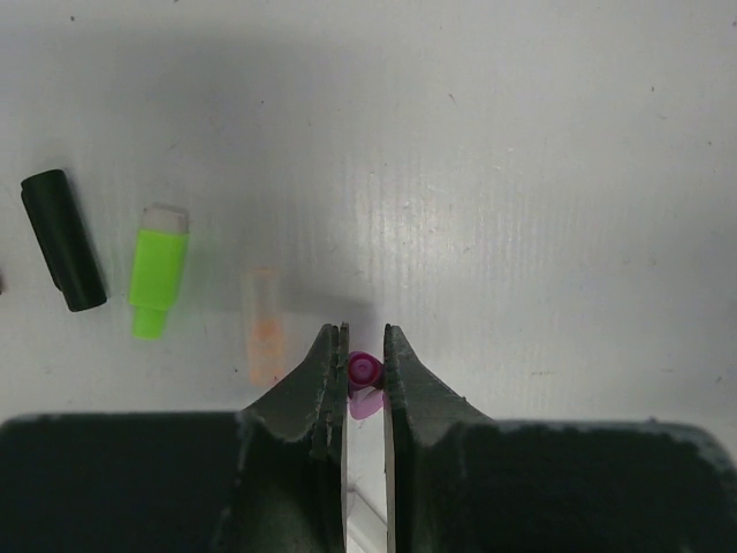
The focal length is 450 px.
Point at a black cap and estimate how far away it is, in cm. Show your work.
Position in the image: (52, 212)
Opposite edges: (39, 174), (86, 309)
Span in pixels = √((86 − 39)² + (309 − 174)²) = 143 px
Actual span ≈ 4.1 cm
Distance from the camera = focal length × actual span ÷ span in pixels = 450 × 4.1 ÷ 143 = 12.9 cm
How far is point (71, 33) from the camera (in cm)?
13.0
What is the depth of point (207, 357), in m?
0.155
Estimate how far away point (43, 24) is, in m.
0.128
